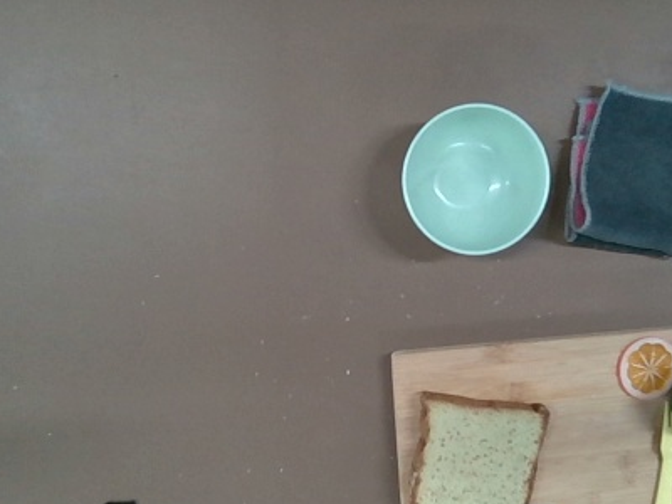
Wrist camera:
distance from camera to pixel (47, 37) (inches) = 22
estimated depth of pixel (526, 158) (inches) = 21
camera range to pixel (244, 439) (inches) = 23
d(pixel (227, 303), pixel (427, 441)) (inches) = 8
